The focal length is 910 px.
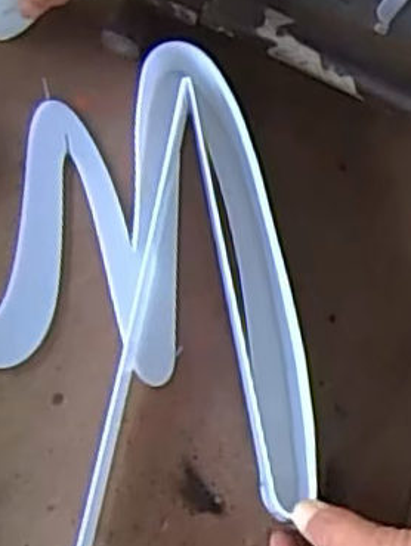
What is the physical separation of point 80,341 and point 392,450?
0.615 feet

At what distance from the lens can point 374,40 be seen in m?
0.61

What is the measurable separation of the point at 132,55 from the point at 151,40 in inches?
0.61

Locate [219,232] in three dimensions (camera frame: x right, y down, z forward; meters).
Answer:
(0.008, -0.025, 0.559)

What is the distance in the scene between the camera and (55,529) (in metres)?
0.50

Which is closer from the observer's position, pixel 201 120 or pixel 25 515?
pixel 25 515

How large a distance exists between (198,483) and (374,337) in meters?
0.14

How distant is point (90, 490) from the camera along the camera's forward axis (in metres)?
0.51

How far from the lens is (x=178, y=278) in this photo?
21.47 inches

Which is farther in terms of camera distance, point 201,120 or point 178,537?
point 201,120

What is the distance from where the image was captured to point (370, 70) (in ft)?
1.89

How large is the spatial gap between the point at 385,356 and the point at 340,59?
0.19 meters

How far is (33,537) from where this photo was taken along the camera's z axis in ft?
1.64

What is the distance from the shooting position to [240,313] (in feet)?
1.79

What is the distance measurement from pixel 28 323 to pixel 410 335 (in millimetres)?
226

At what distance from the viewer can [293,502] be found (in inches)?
19.27

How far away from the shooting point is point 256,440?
20.15 inches

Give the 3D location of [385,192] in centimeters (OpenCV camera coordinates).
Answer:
(11.4, -5.2, 58.1)

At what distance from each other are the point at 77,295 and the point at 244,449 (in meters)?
0.13

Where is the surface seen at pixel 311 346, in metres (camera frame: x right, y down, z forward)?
(0.063, 0.043, 0.545)
